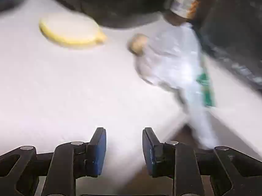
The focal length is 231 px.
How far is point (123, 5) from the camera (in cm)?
41.6
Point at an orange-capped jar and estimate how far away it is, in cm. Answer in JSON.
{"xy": [183, 4], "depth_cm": 53.4}
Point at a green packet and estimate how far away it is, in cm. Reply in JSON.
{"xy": [207, 89], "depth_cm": 36.5}
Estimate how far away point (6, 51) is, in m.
0.316
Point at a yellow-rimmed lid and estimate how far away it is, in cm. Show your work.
Position in the image: (69, 28)
Endpoints: (38, 26), (104, 34)
Size in pixels = sqrt((104 - 38)^2 + (34 - 26)^2) = 66 px
Actual size ≈ 11.8 cm
Distance from the camera = focal length * actual size / size in pixels = 231 * 11.8 / 66 = 41.3 cm
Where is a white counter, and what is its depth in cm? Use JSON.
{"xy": [14, 84], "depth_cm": 27.3}
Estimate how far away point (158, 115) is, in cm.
31.1
